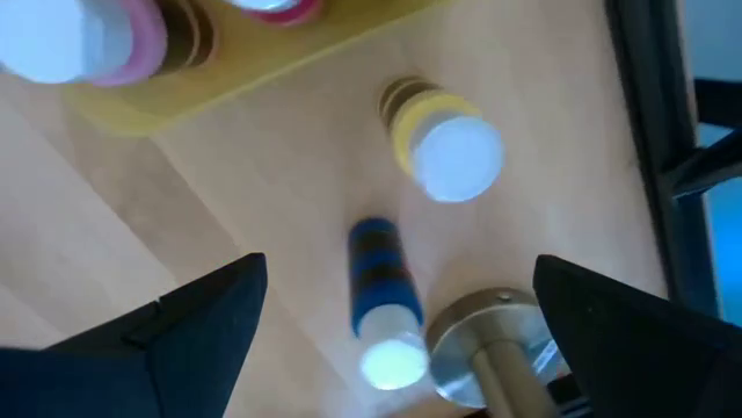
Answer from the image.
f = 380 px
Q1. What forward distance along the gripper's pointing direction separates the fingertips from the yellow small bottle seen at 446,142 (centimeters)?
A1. ~1.6 cm

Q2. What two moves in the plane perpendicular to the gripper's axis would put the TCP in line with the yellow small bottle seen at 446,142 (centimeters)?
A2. Right 1.3 cm / up 3.4 cm

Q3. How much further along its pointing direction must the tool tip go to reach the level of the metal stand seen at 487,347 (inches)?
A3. ~4.3 in

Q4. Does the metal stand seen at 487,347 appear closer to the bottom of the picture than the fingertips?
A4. Yes

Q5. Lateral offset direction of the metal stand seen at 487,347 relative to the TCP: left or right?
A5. Right

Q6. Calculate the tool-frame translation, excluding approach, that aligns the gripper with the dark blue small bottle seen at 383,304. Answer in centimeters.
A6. Left 0.5 cm / down 4.1 cm

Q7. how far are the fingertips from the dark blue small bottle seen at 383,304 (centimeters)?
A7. ~5.9 cm

